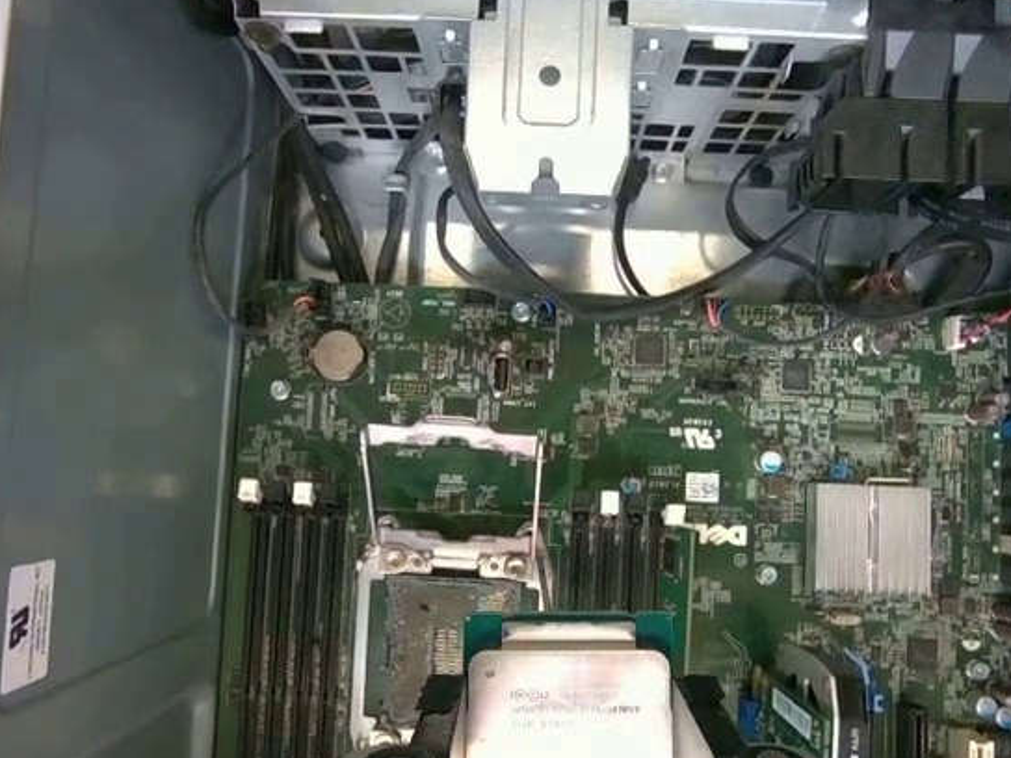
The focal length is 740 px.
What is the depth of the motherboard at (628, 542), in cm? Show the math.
Physical span ≈ 30.1 cm
Edge pixels: (231, 525), (1001, 559)
Apparent span = sqrt((1001 - 231)^2 + (559 - 525)^2) = 771 px
Distance = focal length * physical span / apparent span = 740 * 30.1 / 771 = 28.9 cm
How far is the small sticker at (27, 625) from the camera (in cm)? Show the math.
Physical span ≈ 2.9 cm
Edge pixels: (23, 686), (32, 565)
Apparent span = sqrt((32 - 23)^2 + (686 - 565)^2) = 121 px
Distance = focal length * physical span / apparent span = 740 * 2.9 / 121 = 17.7 cm
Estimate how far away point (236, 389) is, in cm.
29.3
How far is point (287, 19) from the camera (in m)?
0.224
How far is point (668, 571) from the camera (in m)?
0.282
